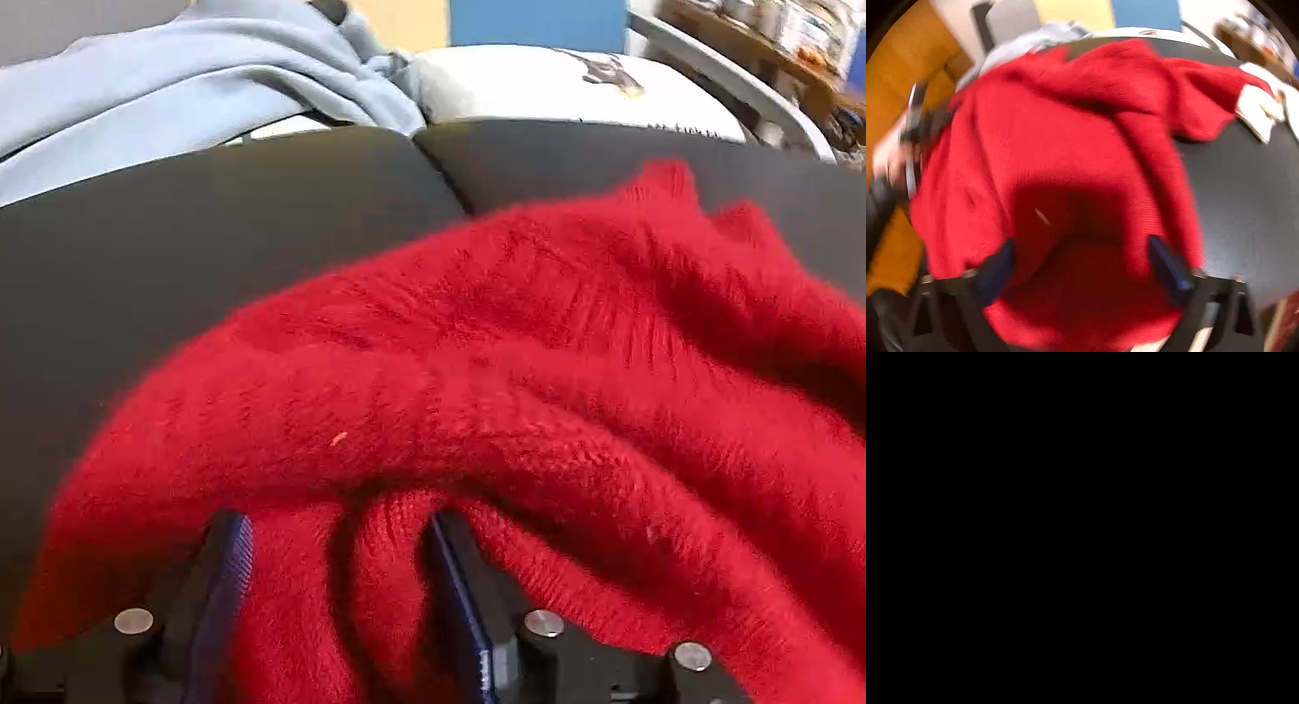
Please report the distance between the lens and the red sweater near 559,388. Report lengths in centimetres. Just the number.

13.3

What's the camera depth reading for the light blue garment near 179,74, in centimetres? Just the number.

43.8

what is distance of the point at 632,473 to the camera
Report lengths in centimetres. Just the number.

11.0

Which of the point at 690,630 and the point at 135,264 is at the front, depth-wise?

point at 690,630

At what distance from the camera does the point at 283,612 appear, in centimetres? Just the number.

9.7

